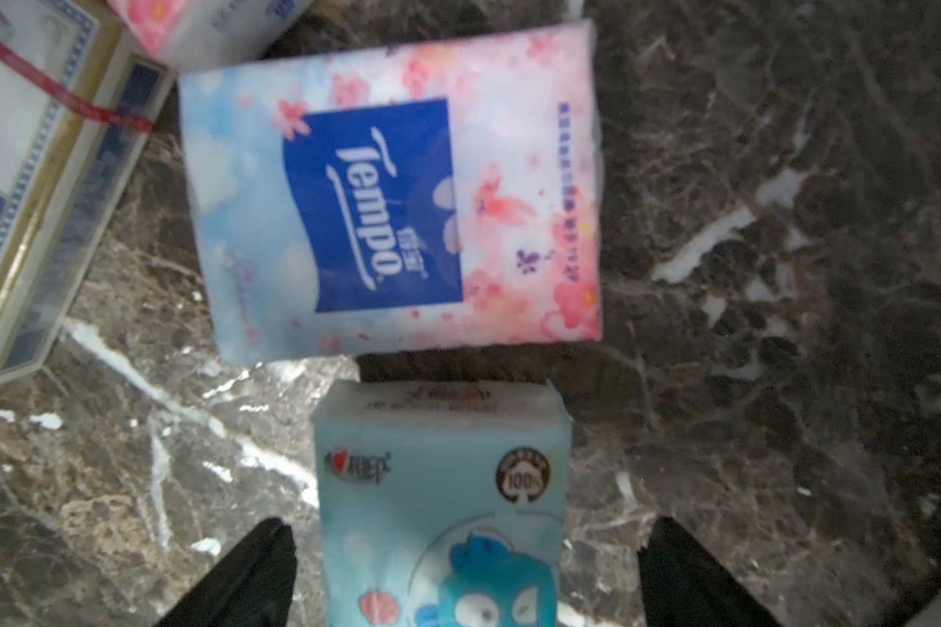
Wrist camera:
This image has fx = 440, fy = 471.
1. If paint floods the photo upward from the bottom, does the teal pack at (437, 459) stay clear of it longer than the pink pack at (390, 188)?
no
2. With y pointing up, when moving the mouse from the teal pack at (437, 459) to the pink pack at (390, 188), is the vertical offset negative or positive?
positive
